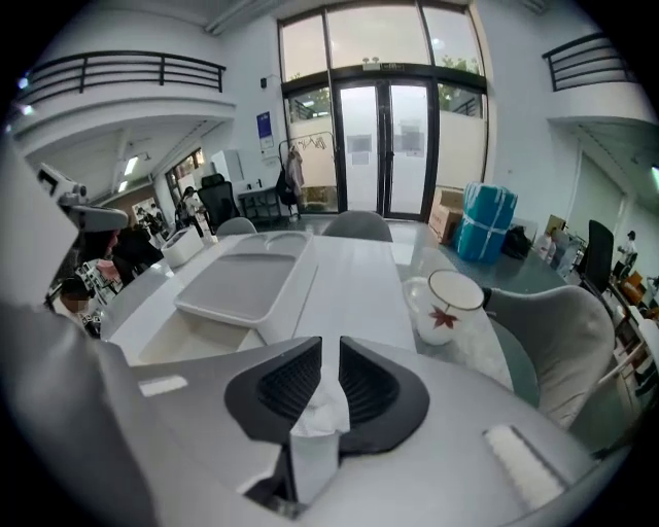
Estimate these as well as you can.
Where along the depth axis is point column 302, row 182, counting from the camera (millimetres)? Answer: about 2660 millimetres
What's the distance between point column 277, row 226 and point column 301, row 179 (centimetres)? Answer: about 98.0 centimetres
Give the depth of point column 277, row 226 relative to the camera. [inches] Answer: about 109.8 inches
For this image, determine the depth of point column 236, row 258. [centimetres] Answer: about 29.1 centimetres
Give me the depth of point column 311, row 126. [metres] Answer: about 2.195 metres
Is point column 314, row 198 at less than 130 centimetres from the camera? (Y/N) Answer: N
